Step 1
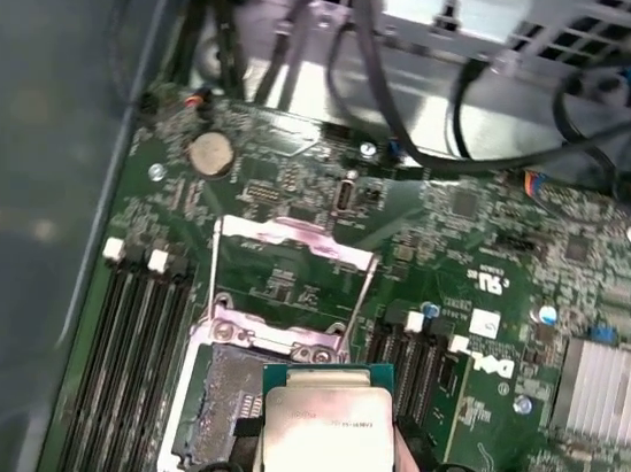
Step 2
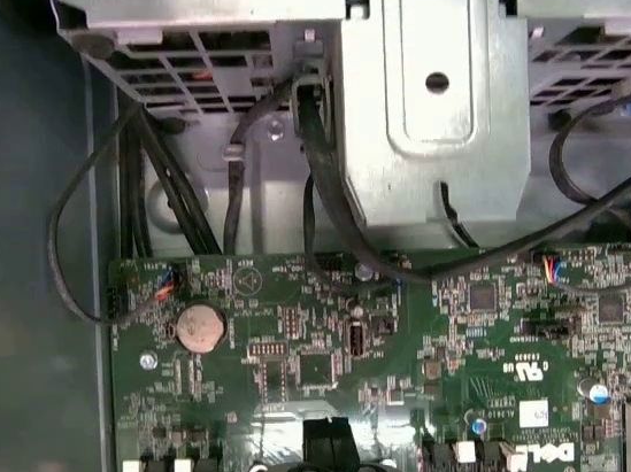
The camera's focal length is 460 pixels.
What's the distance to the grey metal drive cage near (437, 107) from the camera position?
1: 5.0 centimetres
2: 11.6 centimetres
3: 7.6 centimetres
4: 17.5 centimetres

2

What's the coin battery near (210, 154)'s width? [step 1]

2.0 centimetres.

